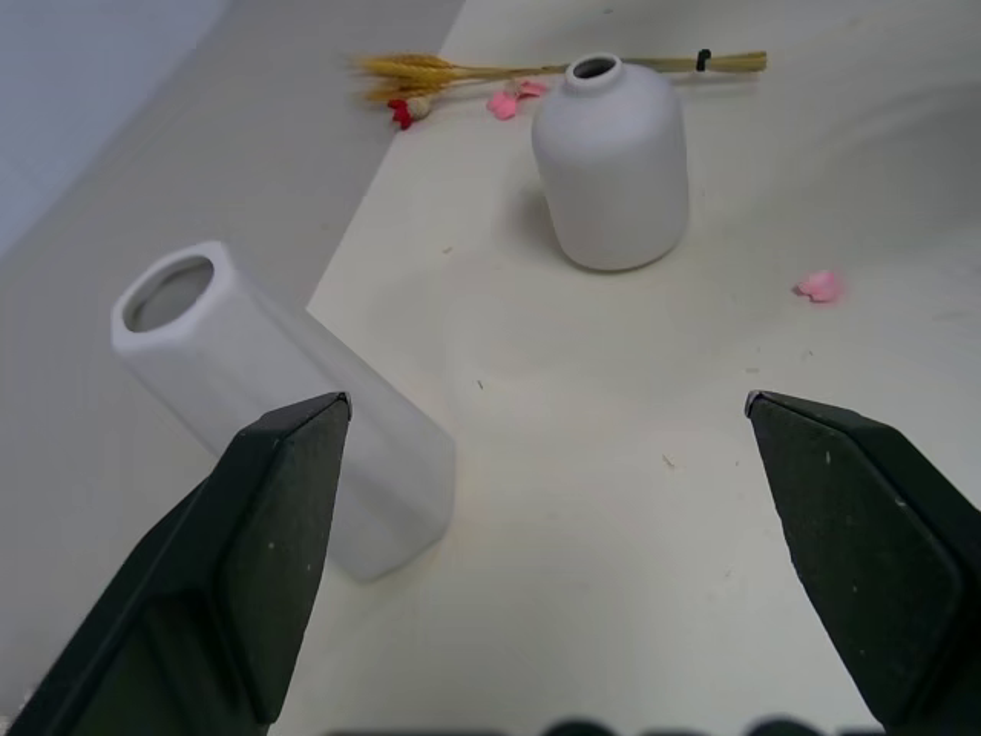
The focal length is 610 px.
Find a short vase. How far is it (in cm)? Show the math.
Pixel: (609, 161)
Endpoints: (603, 52), (617, 269)
Span in pixels = sqrt((617 - 603)**2 + (269 - 52)**2) = 217 px
Actual span ~ 10.2 cm
Distance from the camera = focal length * actual span / span in pixels = 610 * 10.2 / 217 = 28.7 cm
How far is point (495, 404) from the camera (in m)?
0.30
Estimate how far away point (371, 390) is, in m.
0.23
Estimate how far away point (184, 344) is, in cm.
17.1
